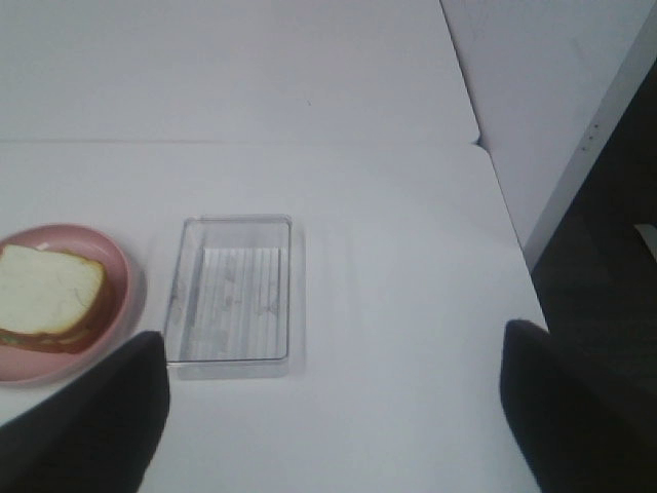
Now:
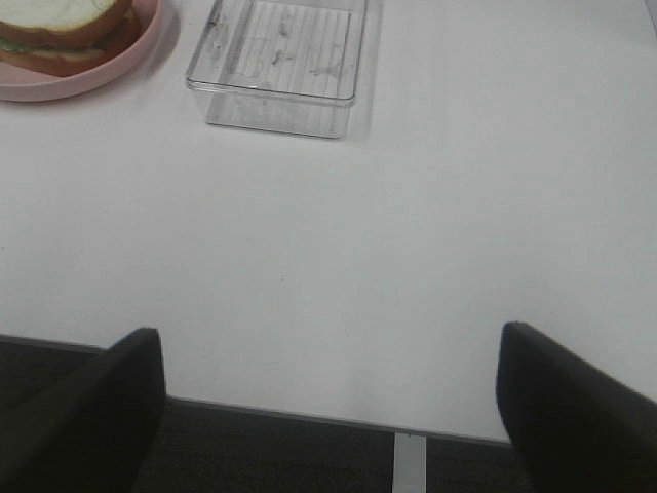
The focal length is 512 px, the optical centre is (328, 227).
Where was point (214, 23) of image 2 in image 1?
[174, 296]
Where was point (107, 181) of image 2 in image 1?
hidden
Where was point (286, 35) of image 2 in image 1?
[232, 280]
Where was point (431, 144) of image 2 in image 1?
[353, 368]
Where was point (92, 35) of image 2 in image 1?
[81, 324]
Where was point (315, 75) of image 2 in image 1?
[259, 315]
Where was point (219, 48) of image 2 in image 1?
[180, 308]
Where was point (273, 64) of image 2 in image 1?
[224, 309]
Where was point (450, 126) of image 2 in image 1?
[365, 349]
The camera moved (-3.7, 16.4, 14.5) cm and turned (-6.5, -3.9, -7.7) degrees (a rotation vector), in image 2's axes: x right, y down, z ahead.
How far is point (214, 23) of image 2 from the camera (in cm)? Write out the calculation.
Same point in image 1: (174, 296)
Lens distortion: small
Without the rotation = (174, 296) rotated by (6.5, 3.9, 7.7) degrees = (208, 219)
Disparity in y = 219 - 23 = 196 px
Pixels from centre = 219 - 227 = -8 px
Depth = (focal length * move down - pixels from centre * move ahead) / disparity = (512 * 16.4 - (-8) * 14.5) / 196 = (8396.8 - (-116)) / 196 = 8512.8 / 196 = 43.4 cm
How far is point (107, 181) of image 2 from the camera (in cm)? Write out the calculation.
Same point in image 1: hidden, so can't triangulate
Estimated depth: about 39.9 cm
